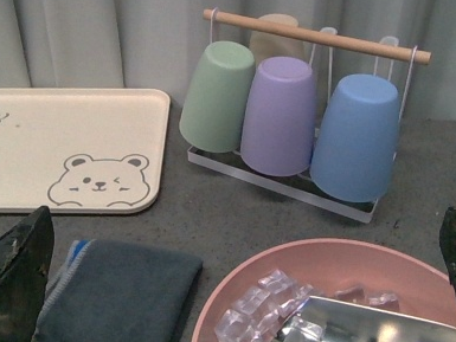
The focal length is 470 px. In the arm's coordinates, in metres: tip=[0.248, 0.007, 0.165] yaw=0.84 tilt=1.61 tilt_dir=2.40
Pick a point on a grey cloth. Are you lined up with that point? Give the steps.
Grey cloth: at (115, 311)
Going straight down, the gripper lands: below the picture
Error right in the picture ≈ -0.083 m
Error up in the picture ≈ 0.187 m
Picture right, in the arm's axes = (cos(yaw), sin(yaw)) = (cos(0.84), sin(0.84)) = (0.667, 0.745)
Picture up, in the arm's axes = (-sin(yaw), cos(yaw)) = (-0.745, 0.667)
Move = error right × picture right + error up × picture up = -0.083 × (0.667, 0.745) + 0.187 × (-0.745, 0.667) = (-0.195, 0.063) m
New position = tip + move = (0.248, 0.007) + (-0.195, 0.063) = (0.053, 0.070) m
Distance to move = √((-0.195)² + 0.063²) = 0.205 m
Lined up (within 0.02 m)? 0.205 ≥ 0.02, so no
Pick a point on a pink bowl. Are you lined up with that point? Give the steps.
Pink bowl: at (333, 264)
Going straight down, the gripper lands: below the picture
Error right in the picture ≈ 0.086 m
Error up in the picture ≈ 0.175 m
Picture right, in the arm's axes = (cos(yaw), sin(yaw)) = (cos(0.84), sin(0.84)) = (0.667, 0.745)
Picture up, in the arm's axes = (-sin(yaw), cos(yaw)) = (-0.745, 0.667)
Move = error right × picture right + error up × picture up = 0.086 × (0.667, 0.745) + 0.175 × (-0.745, 0.667) = (-0.073, 0.181) m
New position = tip + move = (0.248, 0.007) + (-0.073, 0.181) = (0.175, 0.188) m
Distance to move = √((-0.073)² + 0.181²) = 0.195 m
Lined up (within 0.02 m)? 0.195 ≥ 0.02, so no
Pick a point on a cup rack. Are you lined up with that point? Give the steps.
Cup rack: at (299, 187)
Going straight down, the gripper lands: below the picture
Error right in the picture ≈ 0.098 m
Error up in the picture ≈ 0.348 m
Picture right, in the arm's axes = (cos(yaw), sin(yaw)) = (cos(0.84), sin(0.84)) = (0.667, 0.745)
Picture up, in the arm's axes = (-sin(yaw), cos(yaw)) = (-0.745, 0.667)
Move = error right × picture right + error up × picture up = 0.098 × (0.667, 0.745) + 0.348 × (-0.745, 0.667) = (-0.194, 0.305) m
New position = tip + move = (0.248, 0.007) + (-0.194, 0.305) = (0.054, 0.312) m
Distance to move = √((-0.194)² + 0.305²) = 0.361 m
Lined up (within 0.02 m)? 0.361 ≥ 0.02, so no
